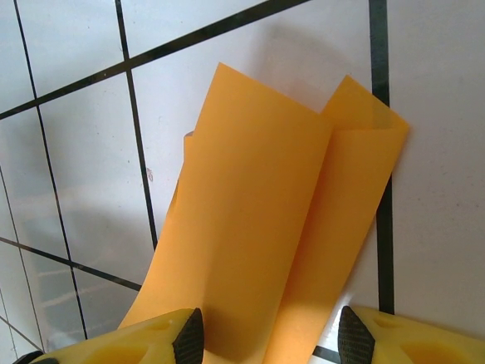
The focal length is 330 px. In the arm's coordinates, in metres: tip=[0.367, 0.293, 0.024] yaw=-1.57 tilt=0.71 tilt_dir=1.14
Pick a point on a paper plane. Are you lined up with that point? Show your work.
Paper plane: pixel (266, 233)
Going straight down, the gripper lands at: (276, 321)
Error right in the picture ≈ -0.002 m
Error up in the picture ≈ 0.027 m
Picture right, in the arm's axes = (cos(yaw), sin(yaw)) = (cos(-1.57), sin(-1.57)) = (0.001, -1.000)
Picture up, in the arm's axes = (-sin(yaw), cos(yaw)) = (1.000, 0.001)
Move = error right · picture right + error up · picture up = -0.002 · (0.001, -1.000) + 0.027 · (1.000, 0.001) = (0.027, 0.002) m
Target = tip + move = (0.367, 0.293) + (0.027, 0.002) = (0.394, 0.295) m
Distance to move = √(0.027² + 0.002²) = 0.027 m
Lined up (within 0.02 m)? 0.027 ≥ 0.02, so no
